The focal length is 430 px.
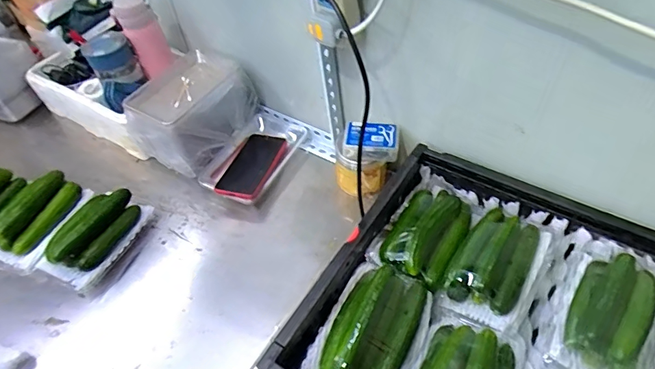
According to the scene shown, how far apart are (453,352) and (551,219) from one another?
0.25 metres

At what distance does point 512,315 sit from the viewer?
1.708 feet

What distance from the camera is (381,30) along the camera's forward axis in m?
0.57

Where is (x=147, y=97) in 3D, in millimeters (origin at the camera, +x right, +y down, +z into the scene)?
(-312, -150, 750)

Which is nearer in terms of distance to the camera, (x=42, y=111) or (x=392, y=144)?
(x=392, y=144)

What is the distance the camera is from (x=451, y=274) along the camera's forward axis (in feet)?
1.75

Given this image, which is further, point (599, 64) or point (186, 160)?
point (186, 160)

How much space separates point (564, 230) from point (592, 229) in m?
0.04

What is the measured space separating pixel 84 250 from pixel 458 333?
1.758 ft

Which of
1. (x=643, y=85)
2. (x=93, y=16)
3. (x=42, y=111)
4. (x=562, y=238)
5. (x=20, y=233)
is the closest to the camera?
(x=643, y=85)

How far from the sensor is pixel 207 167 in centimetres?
77.4

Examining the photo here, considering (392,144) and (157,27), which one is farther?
(157,27)

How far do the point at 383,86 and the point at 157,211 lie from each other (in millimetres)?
423

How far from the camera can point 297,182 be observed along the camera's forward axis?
78.2 centimetres

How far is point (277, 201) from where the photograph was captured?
2.436 ft

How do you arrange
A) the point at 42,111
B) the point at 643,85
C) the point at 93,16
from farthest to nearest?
the point at 42,111 → the point at 93,16 → the point at 643,85

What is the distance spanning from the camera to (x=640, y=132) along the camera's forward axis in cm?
49.4

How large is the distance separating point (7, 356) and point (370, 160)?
564 millimetres

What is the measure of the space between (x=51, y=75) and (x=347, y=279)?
67.0 centimetres

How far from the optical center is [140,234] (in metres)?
0.70

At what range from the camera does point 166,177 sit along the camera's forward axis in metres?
0.78

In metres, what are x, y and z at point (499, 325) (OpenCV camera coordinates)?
(0.206, 0.168, 0.517)

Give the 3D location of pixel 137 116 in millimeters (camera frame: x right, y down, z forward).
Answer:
(-307, -110, 698)
